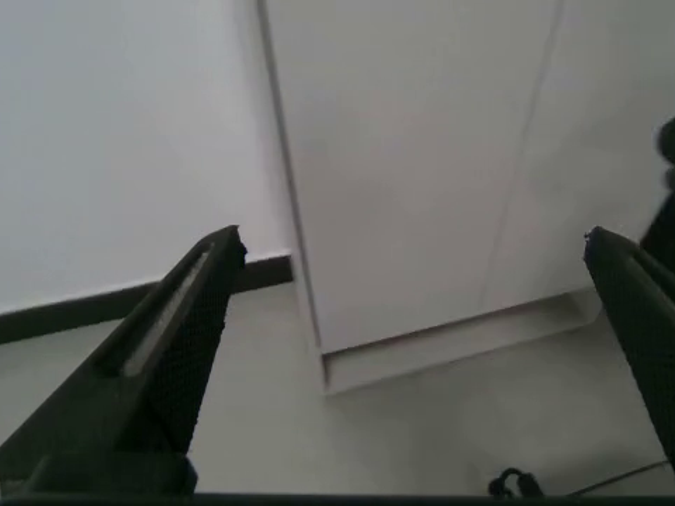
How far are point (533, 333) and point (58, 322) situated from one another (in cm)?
64.6

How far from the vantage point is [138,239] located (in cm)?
57.5

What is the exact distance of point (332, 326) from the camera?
45.8cm

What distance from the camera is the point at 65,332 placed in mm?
676

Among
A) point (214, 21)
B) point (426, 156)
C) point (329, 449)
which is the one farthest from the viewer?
point (329, 449)

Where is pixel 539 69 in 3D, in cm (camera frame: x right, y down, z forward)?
(14.1, -12.9, 31.1)

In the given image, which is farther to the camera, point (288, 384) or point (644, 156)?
point (288, 384)

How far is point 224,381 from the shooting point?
0.63 meters

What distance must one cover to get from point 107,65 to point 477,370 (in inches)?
22.10

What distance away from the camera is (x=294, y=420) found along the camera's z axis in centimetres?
59.4

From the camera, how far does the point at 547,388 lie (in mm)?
608

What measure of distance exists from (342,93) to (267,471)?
0.46 metres

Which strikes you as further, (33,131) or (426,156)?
(33,131)

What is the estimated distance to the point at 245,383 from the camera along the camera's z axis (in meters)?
0.63

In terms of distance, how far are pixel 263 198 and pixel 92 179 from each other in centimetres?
18.5

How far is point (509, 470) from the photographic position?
540 millimetres

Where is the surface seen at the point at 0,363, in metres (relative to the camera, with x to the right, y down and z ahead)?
(-0.455, 0.150, 0.657)

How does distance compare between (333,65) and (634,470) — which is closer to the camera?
(333,65)

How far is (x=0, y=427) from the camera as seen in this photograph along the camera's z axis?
606mm

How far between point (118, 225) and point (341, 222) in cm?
32.1

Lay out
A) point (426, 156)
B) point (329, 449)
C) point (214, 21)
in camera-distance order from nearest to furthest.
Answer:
point (426, 156)
point (214, 21)
point (329, 449)

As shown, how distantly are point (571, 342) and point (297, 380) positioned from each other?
15.86 inches

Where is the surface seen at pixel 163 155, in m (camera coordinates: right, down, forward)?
(-0.186, -0.105, 0.511)
